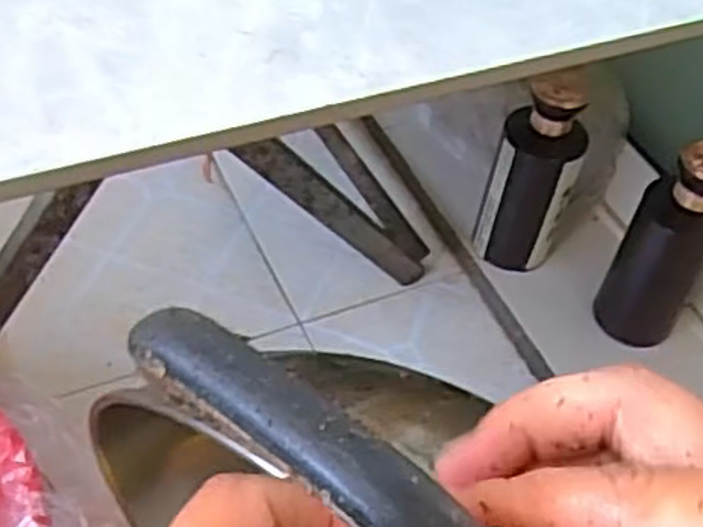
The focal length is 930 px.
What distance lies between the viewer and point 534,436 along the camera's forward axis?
0.216 metres

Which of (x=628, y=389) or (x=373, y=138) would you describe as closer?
(x=628, y=389)

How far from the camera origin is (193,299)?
35.90 inches

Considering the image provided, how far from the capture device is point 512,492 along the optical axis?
0.636 feet

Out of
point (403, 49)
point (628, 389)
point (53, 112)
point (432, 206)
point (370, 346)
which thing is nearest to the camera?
point (628, 389)

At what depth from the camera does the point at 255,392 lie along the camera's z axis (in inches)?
6.94

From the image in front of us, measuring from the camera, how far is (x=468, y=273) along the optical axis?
98.2cm

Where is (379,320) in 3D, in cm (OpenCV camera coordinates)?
(2.8, 5.6, 92.2)

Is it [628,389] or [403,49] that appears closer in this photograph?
[628,389]

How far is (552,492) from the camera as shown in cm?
19.2

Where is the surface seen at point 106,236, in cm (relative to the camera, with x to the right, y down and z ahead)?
(-24.9, -2.7, 94.6)

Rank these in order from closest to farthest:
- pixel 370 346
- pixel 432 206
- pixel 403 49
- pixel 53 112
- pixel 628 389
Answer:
pixel 628 389, pixel 53 112, pixel 403 49, pixel 370 346, pixel 432 206

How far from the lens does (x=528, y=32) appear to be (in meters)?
0.361

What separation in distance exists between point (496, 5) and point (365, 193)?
57.1cm

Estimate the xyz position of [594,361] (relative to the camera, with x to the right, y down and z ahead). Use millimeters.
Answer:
(246, 99, 947)

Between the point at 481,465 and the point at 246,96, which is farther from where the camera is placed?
the point at 246,96

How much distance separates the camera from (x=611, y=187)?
1.033m

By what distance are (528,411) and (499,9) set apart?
20.5 cm

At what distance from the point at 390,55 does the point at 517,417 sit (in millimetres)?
172

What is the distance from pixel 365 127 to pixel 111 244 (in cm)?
32.2

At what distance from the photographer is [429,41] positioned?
1.161 ft

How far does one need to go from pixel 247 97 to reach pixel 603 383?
163 mm
